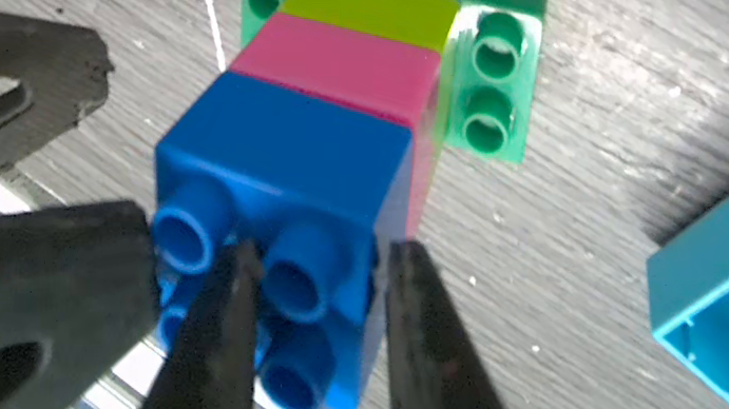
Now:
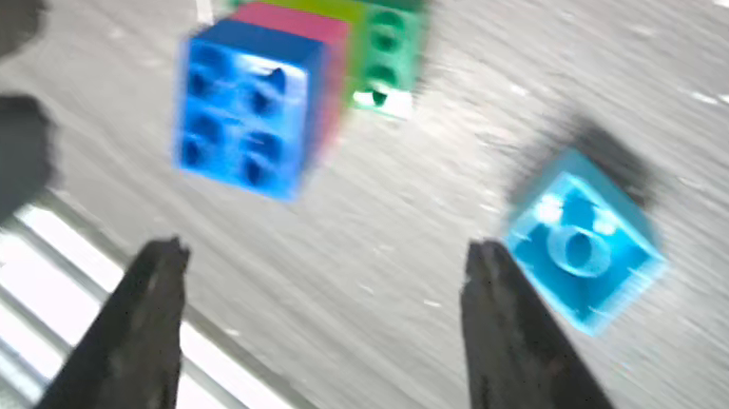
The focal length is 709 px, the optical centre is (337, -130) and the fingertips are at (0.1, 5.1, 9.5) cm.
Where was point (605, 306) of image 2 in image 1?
out of view
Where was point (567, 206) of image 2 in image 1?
out of view
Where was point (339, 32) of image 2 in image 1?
[430, 76]
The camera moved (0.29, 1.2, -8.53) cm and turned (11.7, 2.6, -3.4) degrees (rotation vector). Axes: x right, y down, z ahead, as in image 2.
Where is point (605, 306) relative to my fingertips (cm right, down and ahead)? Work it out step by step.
In image 1: out of view, so can't triangulate
Depth ~ 19.8 cm
Right of the camera ~ 7.5 cm
Down from the camera ~ 11.4 cm
Offset = (right, down, depth) - fingertips = (7.5, 11.4, 19.8) - (0.1, 5.1, 9.5) = (7.4, 6.3, 10.3) cm
Between the fingers? no
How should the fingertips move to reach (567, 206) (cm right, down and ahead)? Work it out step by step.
In image 1: out of view, so can't triangulate
Depth ~ 20.6 cm
Right of the camera ~ 6.7 cm
Down from the camera ~ 9.1 cm
Offset = (right, down, depth) - fingertips = (6.7, 9.1, 20.6) - (0.1, 5.1, 9.5) = (6.6, 4.0, 11.1) cm
Between the fingers? no
